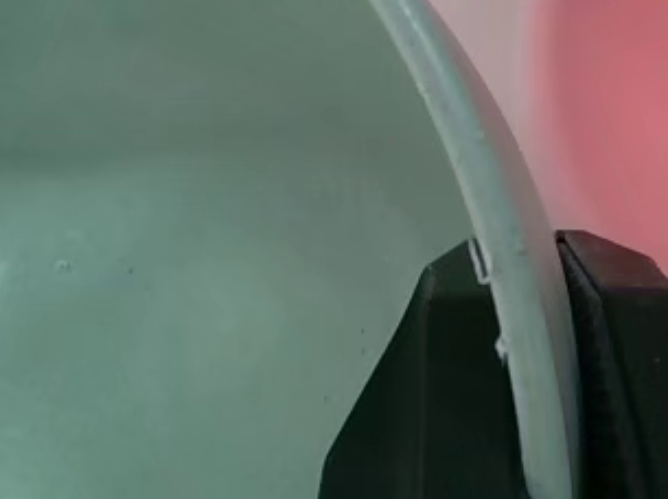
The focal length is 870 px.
Operator: How far away does the point at (x=160, y=143) sit from the point where this was shot (metres)? Tell me briefly.
Robot: 0.134 meters from the camera.
Operator: Is the point at (x=121, y=123) set back farther from the camera than the point at (x=594, y=244)?
Robot: Yep.
Operator: What's the distance from my viewpoint to the point at (x=629, y=300) (metres)? Tell me briefly.
Robot: It's roughly 0.069 meters from the lens.
Operator: Could you tell me how far apart the point at (x=594, y=244) and the point at (x=121, y=121) really are (metres)? Tell me briefly.
Robot: Close to 0.080 meters.
Operator: What distance is the point at (x=215, y=84) from the camera at (metres)? Tell me briefly.
Robot: 0.122 meters, roughly.
